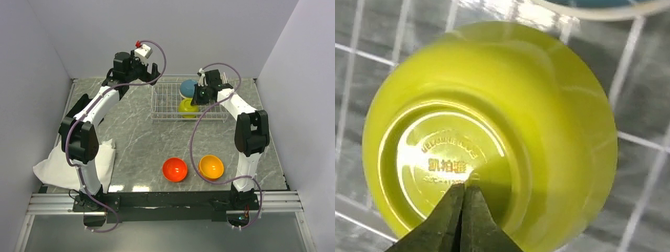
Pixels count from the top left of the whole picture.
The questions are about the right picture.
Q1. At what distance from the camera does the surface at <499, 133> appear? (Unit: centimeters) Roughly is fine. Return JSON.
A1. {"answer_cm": 14}

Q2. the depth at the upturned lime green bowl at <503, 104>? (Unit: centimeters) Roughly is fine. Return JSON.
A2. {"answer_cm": 14}

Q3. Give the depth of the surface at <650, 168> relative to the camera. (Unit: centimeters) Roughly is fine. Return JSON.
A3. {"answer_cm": 22}

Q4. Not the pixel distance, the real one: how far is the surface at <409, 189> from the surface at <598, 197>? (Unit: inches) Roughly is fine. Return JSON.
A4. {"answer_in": 3}

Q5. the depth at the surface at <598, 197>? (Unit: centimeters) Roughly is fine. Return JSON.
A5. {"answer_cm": 17}

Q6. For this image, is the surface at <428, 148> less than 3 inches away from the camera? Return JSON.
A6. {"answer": false}

